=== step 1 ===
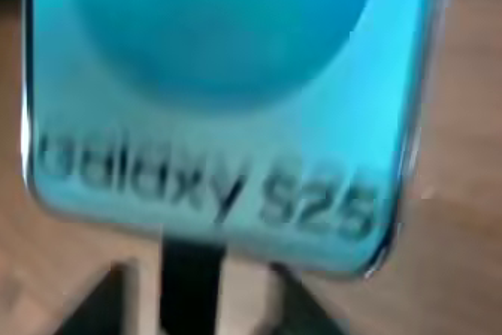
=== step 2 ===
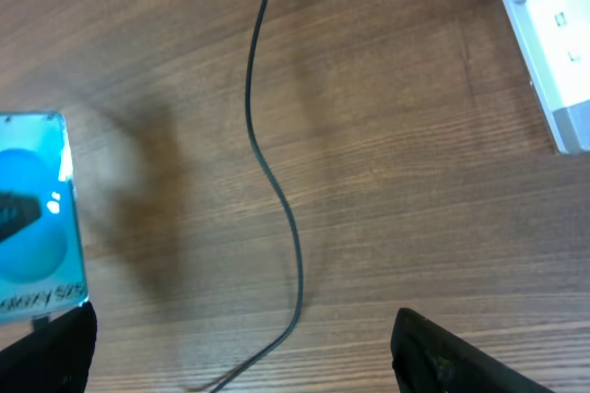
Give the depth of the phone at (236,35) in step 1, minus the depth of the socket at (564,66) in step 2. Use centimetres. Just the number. -13.4
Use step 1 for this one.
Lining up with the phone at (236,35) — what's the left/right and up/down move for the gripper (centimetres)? right: 0.6 / up: 5.0
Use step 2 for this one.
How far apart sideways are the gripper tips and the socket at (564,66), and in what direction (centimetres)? right: 19.1
